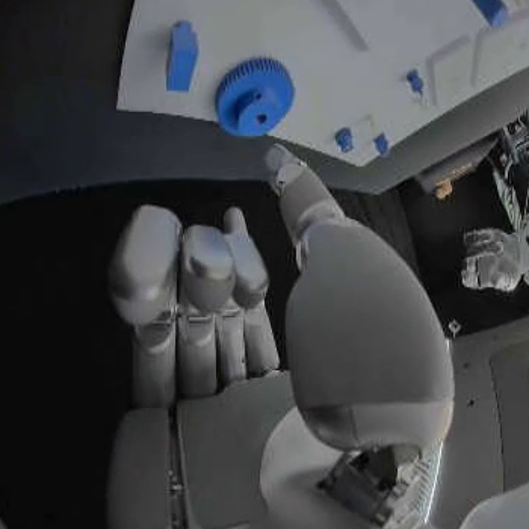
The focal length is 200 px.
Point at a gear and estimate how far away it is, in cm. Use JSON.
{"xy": [256, 97], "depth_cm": 12.3}
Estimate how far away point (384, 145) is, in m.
0.26
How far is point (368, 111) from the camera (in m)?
0.20
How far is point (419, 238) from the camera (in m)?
2.50
